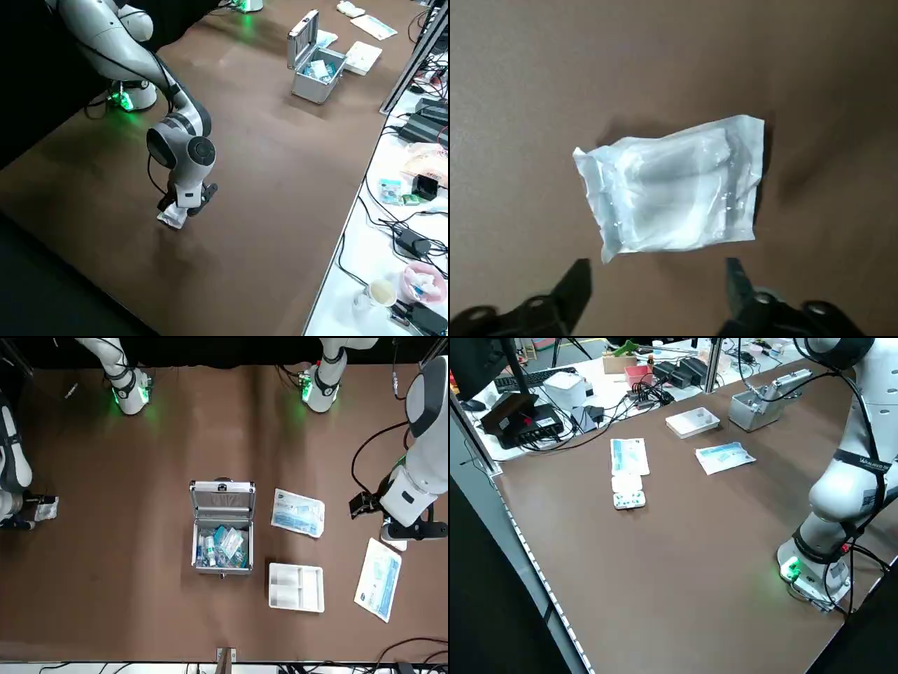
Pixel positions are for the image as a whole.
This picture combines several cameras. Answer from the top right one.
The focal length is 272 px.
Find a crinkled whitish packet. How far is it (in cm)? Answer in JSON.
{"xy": [672, 188], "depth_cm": 16.7}
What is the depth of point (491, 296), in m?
0.214
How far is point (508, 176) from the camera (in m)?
0.162
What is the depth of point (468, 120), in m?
0.143
